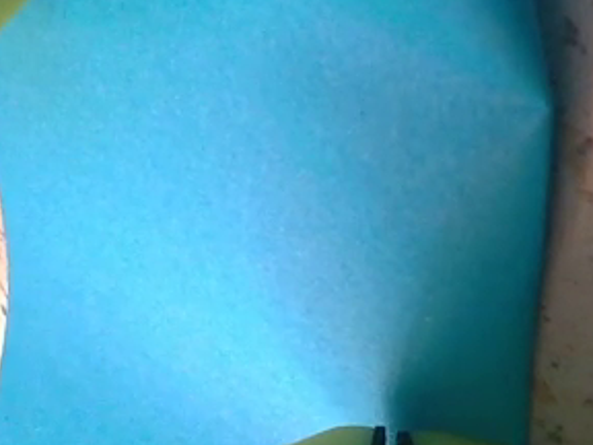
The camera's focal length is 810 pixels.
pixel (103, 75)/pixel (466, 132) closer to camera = pixel (466, 132)
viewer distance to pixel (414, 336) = 0.083 metres
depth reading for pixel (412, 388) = 0.087 metres
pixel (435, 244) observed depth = 0.075 metres
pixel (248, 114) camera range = 0.085 metres
